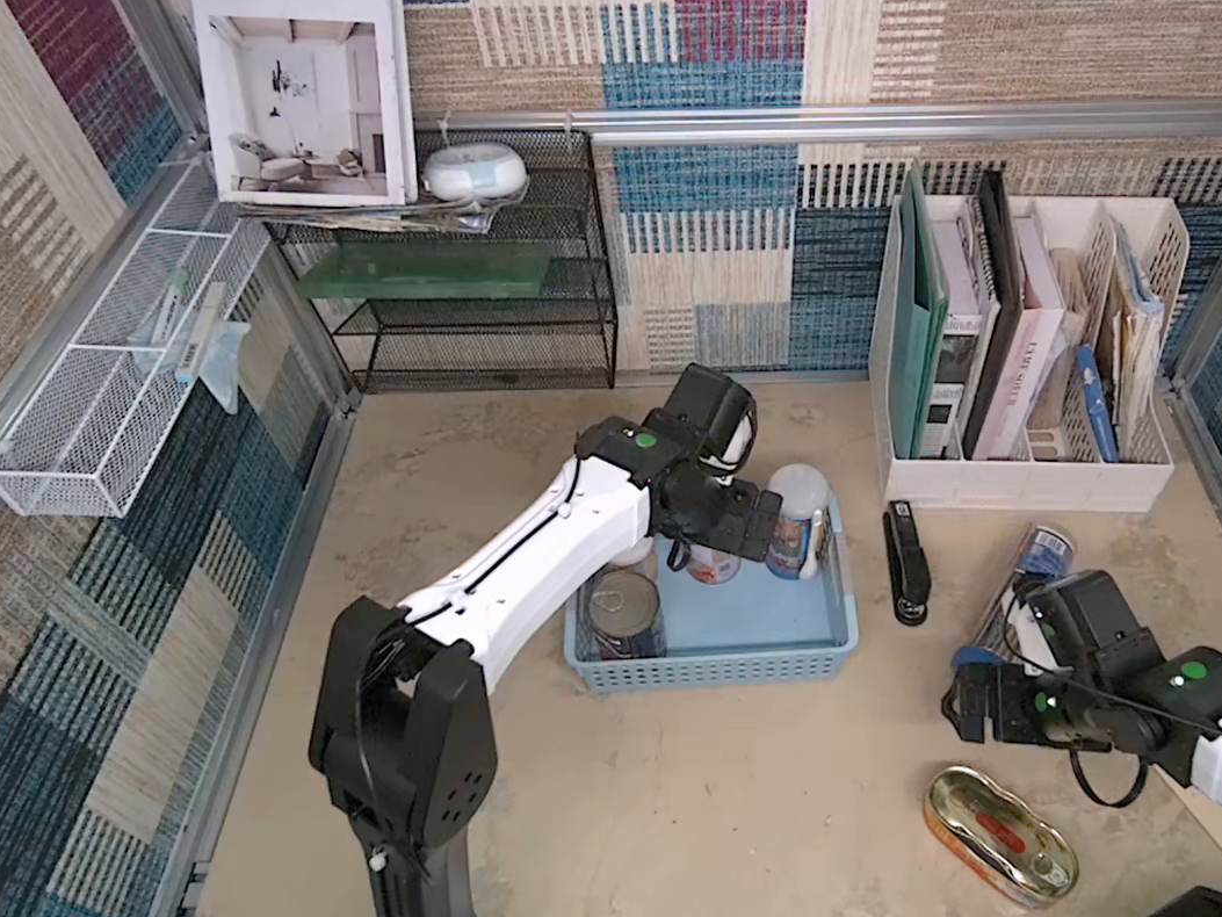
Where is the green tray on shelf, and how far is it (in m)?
(448, 268), 1.073 m
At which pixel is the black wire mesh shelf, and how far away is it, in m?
(561, 338), 1.214 m
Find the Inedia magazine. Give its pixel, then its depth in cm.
(304, 19), 78.1 cm
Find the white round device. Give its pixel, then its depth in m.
(490, 170), 0.883 m
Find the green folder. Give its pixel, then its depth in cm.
(919, 301), 86.4 cm
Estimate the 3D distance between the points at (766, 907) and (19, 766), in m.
0.636
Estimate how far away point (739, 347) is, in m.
1.241
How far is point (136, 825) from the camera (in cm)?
83.2
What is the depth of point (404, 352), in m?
1.215
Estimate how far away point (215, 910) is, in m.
0.819
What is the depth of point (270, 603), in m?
1.071
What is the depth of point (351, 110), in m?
0.804
